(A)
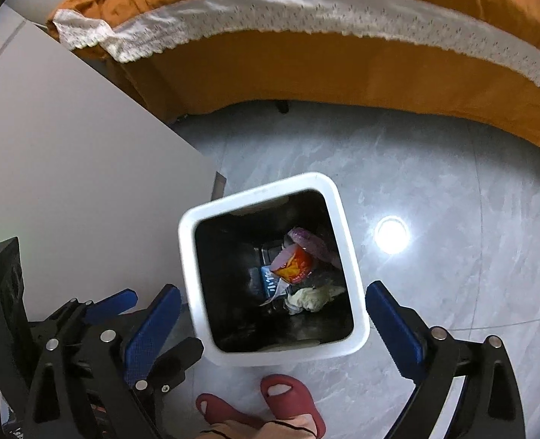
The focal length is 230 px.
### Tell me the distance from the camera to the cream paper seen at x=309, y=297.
42.9 centimeters

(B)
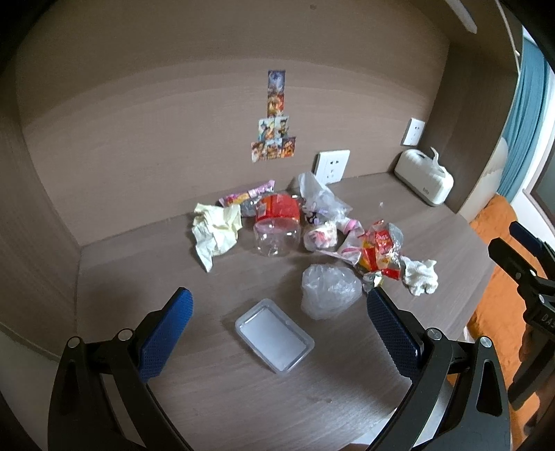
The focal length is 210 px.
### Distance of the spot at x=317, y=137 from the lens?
37.7 centimeters

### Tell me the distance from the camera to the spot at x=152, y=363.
6.1 centimeters

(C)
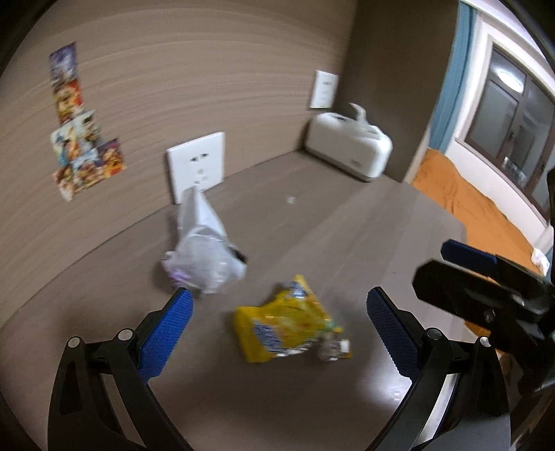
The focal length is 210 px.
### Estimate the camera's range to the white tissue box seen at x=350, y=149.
37.7 centimeters

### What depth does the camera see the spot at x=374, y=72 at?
33.2 centimeters

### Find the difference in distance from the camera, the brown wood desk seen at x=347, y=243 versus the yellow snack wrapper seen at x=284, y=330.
10.9 centimeters

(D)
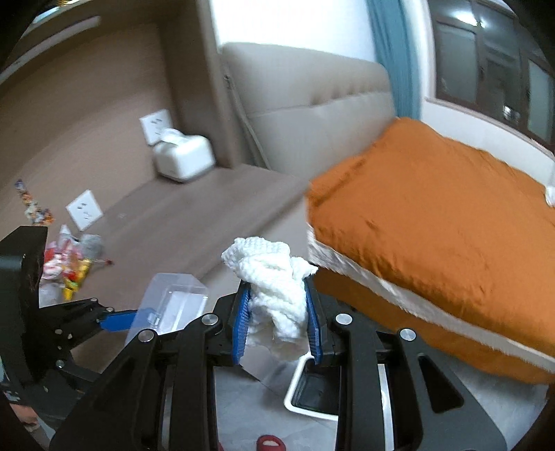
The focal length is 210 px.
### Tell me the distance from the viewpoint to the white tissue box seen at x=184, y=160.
43.9 centimeters

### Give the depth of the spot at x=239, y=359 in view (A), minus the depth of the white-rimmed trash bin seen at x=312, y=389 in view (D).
-44.4 centimeters

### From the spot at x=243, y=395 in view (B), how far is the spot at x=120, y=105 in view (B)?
39.6 centimeters

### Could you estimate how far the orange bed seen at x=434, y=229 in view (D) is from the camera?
60.7 centimeters

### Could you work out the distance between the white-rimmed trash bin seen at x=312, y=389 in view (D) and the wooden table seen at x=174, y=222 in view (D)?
81.5 centimeters

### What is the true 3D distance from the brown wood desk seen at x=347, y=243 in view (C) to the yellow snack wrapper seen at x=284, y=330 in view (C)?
15.5 centimeters

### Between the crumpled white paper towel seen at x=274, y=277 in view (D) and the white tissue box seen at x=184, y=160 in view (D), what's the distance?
43.3 centimeters

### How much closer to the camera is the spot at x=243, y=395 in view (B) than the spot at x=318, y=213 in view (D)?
55.8 centimeters

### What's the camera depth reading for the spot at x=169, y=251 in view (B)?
31.7 centimeters

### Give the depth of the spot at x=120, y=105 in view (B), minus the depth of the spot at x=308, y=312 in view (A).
-25.4 centimeters

